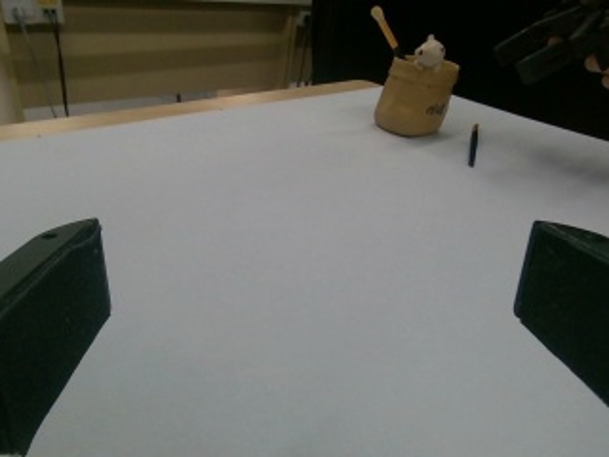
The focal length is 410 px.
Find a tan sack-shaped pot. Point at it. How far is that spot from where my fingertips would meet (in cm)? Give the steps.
Where the fingertips would meet: at (305, 252), depth ≈ 11.2 cm
Tan sack-shaped pot: at (415, 96), depth ≈ 44.7 cm
Forward = object depth − fingertip depth = 44.7 − 11.2 = 33.5 cm
Right of the fingertips ≈ 15.2 cm
Down from the fingertips ≈ -15.0 cm
Distance = √(forward² + right² + down²) = √(33.5² + 15.2² + (-15.0)²) = 39.7 cm
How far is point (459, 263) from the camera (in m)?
0.27
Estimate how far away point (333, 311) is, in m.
0.22
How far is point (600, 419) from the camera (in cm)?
18.0
